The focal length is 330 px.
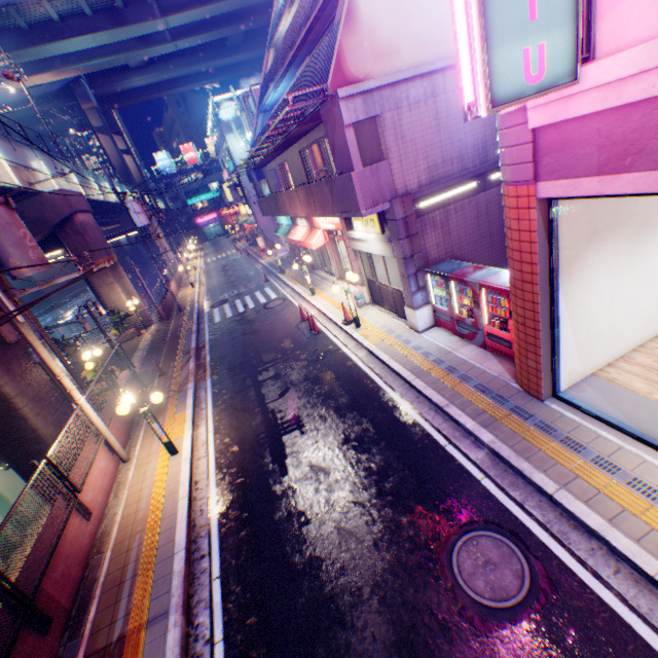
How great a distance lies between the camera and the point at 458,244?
10.7 meters

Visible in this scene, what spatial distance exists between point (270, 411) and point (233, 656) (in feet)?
18.7

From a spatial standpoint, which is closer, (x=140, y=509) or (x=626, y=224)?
(x=626, y=224)

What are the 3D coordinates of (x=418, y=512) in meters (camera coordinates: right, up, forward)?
(1.64, -3.34, 5.99)

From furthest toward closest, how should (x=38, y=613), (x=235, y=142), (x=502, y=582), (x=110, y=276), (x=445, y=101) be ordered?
(x=235, y=142), (x=110, y=276), (x=445, y=101), (x=38, y=613), (x=502, y=582)

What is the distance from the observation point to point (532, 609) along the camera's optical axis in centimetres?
439

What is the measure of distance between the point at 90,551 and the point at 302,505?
4.75 metres

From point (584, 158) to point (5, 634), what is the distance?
34.4 ft

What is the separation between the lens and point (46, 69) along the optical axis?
34.0m

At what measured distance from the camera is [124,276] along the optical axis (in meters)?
23.1

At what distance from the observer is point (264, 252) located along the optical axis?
36500 millimetres

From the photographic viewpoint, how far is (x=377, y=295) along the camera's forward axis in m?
13.7

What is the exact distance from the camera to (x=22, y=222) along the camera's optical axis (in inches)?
285

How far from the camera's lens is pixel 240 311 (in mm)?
20500

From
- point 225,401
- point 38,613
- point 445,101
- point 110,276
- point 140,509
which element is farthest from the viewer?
point 110,276

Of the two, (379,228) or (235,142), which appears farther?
(235,142)

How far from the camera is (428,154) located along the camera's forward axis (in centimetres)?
944

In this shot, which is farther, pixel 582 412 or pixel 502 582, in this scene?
pixel 582 412

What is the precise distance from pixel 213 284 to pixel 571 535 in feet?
99.5

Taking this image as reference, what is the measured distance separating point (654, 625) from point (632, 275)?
599 cm

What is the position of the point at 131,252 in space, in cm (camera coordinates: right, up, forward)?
(-4042, 1564, 6719)

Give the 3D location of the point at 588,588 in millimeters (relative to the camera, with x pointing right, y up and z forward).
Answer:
(3471, -3471, 4398)

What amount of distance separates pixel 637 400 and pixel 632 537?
2.99m
